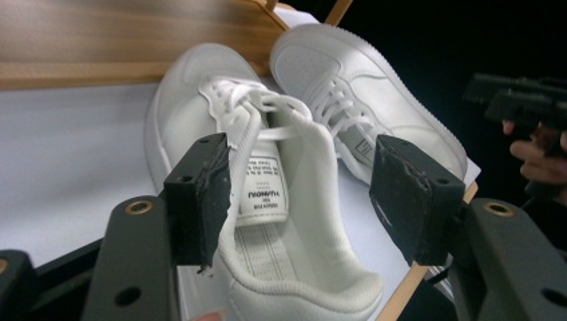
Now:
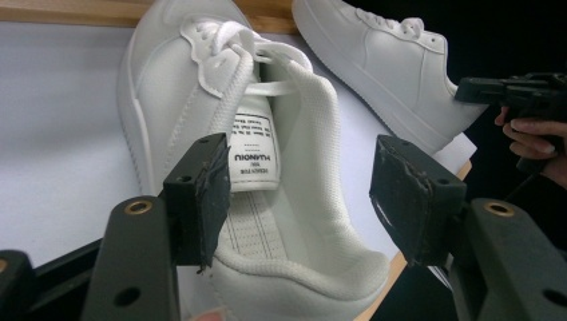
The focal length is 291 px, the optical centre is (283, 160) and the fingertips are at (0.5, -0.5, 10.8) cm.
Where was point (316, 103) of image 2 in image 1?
[315, 145]
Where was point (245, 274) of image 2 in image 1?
[261, 294]
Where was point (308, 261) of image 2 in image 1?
[315, 283]
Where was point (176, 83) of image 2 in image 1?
[197, 134]
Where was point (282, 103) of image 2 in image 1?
[288, 146]
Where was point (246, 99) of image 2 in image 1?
[257, 144]
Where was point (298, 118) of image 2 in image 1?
[302, 158]
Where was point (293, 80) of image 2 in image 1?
[295, 126]
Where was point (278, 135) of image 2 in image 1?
[285, 174]
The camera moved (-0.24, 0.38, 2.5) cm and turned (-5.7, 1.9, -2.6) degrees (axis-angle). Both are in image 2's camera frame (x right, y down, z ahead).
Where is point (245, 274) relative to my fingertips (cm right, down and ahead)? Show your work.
Match in image 1: (261, 294)
Lens distortion: small
Corrected for the turn = (261, 294) rotated by (5.7, -1.9, 2.6) degrees = (247, 259)
Disparity in y = 259 - 274 = -15 px
Pixels from centre = 259 - 160 = 99 px
Depth = (focal length * move down - pixels from centre * move ahead) / disparity = (291 * 0.38 - 99 * 2.5) / (-15) = (110.58 - 247.5) / (-15) = -136.92 / (-15) = 9.1 cm
Right of the camera = (x - centre x) * depth / focal length = (245 - 283) * 9.1 / 291 = -1.2 cm
Down from the camera = (y - centre y) * depth / focal length = (274 - 160) * 9.1 / 291 = 3.6 cm
From the fingertips = (right, down, depth) - fingertips = (-1.2, 3.6, 9.1) - (0.5, -0.5, 10.8) = (-1.7, 4.1, -1.7) cm
Between the fingers? no
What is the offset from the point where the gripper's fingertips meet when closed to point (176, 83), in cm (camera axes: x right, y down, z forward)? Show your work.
Match in image 1: (197, 134)
Lens distortion: small
Corrected for the turn = (197, 134) rotated by (5.7, -1.9, 2.6) degrees = (187, 100)
Disparity in y = 100 - 83 = 17 px
Pixels from centre = 100 - 160 = -60 px
Depth = (focal length * move down - pixels from centre * move ahead) / disparity = (291 * 0.38 - (-60) * 2.5) / 17 = (110.58 - (-150)) / 17 = 260.58 / 17 = 15.3 cm
Right of the camera = (x - centre x) * depth / focal length = (176 - 283) * 15.3 / 291 = -5.6 cm
Down from the camera = (y - centre y) * depth / focal length = (83 - 160) * 15.3 / 291 = -4.0 cm
From the fingertips = (right, down, depth) - fingertips = (-5.6, -4.0, 15.3) - (0.5, -0.5, 10.8) = (-6.1, -3.5, 4.5) cm
Between the fingers? no
